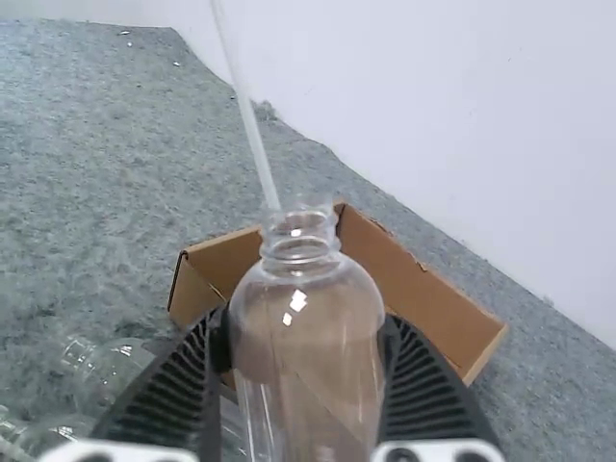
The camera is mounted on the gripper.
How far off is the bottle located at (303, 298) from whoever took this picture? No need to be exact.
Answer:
11 cm
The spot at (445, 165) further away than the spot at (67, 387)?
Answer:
yes
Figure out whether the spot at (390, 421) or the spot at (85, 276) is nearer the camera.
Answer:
the spot at (390, 421)
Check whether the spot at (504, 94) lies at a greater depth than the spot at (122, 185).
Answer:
yes
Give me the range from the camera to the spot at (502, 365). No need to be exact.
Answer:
35 cm
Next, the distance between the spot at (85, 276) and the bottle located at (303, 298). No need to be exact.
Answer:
21 cm
